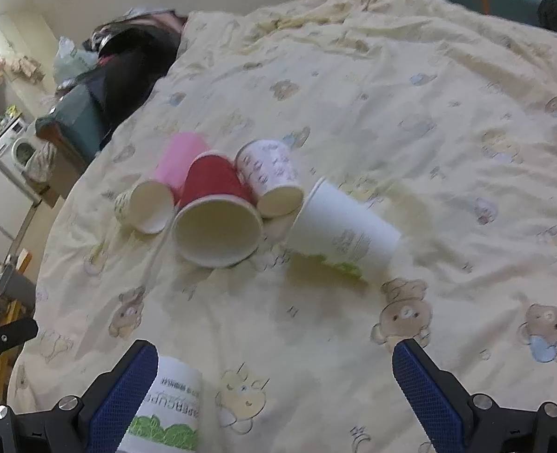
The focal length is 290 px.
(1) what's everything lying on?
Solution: Cream patterned bedding
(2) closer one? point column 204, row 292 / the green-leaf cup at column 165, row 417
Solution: the green-leaf cup at column 165, row 417
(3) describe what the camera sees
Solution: Several paper cups in different colours and prints lie on cream fabric printed with bears, with black gripper tips at the bottom edge.
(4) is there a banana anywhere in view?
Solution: No, no banana
